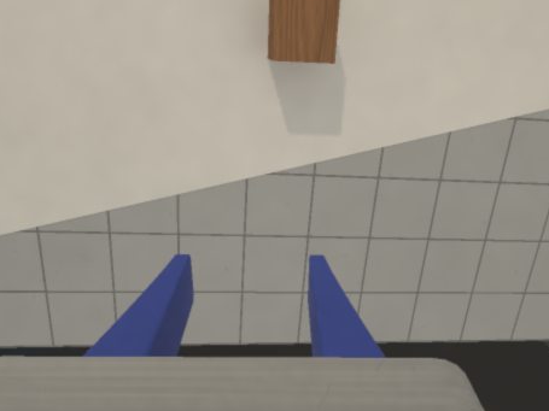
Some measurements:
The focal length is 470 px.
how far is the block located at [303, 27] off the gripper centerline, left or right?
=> 21 mm to the right
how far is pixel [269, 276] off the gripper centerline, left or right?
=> 1 mm to the right
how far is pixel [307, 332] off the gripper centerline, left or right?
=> 27 mm to the right
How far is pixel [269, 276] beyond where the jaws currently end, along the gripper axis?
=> 147 mm
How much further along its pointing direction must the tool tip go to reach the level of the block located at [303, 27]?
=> 123 mm
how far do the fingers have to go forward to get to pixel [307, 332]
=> 148 mm
